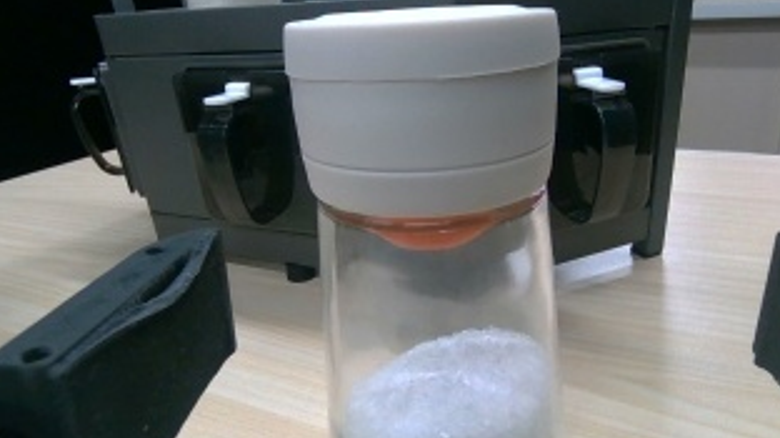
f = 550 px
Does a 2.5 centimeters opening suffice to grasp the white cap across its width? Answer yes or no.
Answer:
No.
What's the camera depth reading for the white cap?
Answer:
9.8 centimeters.
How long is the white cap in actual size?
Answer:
5.3 centimeters.
